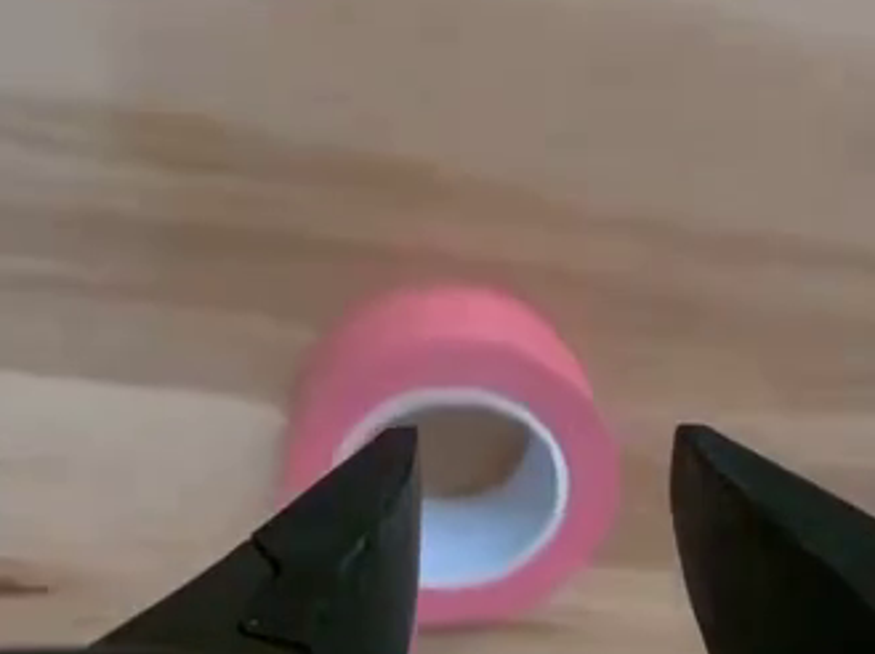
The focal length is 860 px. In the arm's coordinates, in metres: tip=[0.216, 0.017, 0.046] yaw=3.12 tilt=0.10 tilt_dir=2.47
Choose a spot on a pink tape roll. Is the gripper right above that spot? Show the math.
Pink tape roll: pixel (440, 346)
Spot straight below the gripper: (503, 268)
Gap right in the image ≈ -0.014 m
Gap up in the image ≈ -0.007 m
Image right, in the arm's axes = (cos(yaw), sin(yaw)) = (cos(3.12), sin(3.12)) = (-1.000, 0.022)
Image up, in the arm's axes = (-sin(yaw), cos(yaw)) = (-0.022, -1.000)
Move = gap right × image right + gap up × image up = -0.014 × (-1.000, 0.022) + (-0.007) × (-0.022, -1.000) = (0.014, 0.007) m
Target = tip + move = (0.216, 0.017) + (0.014, 0.007) = (0.230, 0.024) m
Length of the move = √(0.014² + 0.007²) = 0.016 m
Lined up (within 0.02 m)? 0.016 < 0.02, so yes
